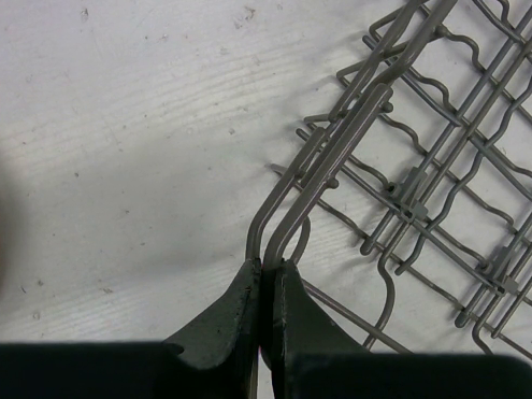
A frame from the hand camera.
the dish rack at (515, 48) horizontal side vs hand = Right
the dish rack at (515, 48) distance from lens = 24 centimeters
